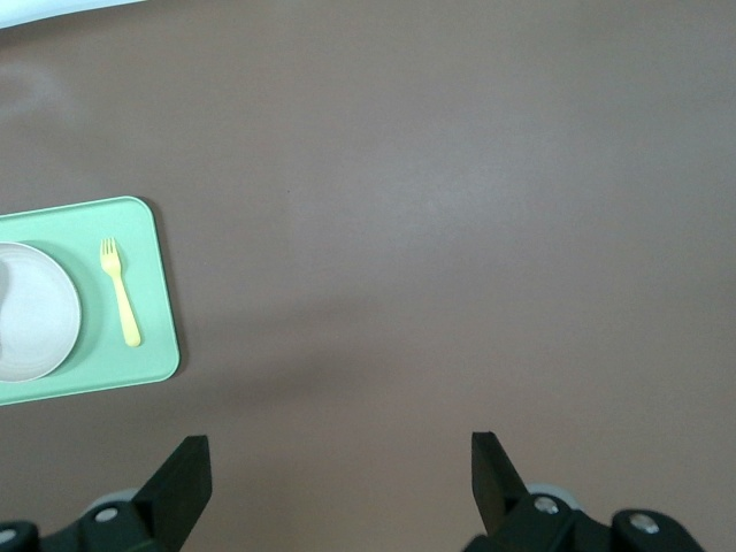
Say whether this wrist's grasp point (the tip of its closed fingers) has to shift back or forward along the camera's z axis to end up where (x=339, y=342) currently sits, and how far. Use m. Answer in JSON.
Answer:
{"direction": "forward", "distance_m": 0.474}

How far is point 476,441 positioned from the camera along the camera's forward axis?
14.0cm

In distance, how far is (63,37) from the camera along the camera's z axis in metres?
0.602

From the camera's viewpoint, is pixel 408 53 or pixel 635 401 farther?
pixel 635 401

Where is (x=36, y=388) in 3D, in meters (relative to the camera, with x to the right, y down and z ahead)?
(-0.486, 0.160, 0.639)

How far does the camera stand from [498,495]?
11.6cm

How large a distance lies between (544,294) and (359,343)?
0.891 ft

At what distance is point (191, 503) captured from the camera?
0.132m

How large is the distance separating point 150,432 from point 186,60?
53.3 cm

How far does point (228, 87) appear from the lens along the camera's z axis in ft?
1.991

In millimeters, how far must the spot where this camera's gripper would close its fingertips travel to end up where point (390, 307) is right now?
471

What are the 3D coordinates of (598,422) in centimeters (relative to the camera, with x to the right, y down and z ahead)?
(33.2, 21.2, 64.5)

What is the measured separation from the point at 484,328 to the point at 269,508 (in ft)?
1.365

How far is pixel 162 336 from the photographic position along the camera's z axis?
0.633 meters

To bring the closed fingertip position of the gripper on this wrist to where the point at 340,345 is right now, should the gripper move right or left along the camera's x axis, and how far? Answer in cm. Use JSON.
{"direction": "left", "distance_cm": 3.2}

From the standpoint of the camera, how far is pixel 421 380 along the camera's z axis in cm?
64.1

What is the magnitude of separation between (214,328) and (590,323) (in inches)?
21.17

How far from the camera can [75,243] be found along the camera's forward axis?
62.2cm

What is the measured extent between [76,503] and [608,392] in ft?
2.640

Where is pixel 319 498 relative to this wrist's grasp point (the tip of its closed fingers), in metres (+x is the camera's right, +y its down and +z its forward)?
(-0.066, 0.268, 0.494)

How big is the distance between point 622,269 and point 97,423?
79.3cm

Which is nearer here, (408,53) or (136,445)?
(408,53)

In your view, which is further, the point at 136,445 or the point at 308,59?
the point at 136,445

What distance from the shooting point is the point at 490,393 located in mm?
642

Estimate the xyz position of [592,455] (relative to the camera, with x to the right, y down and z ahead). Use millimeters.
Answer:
(326, 262, 649)
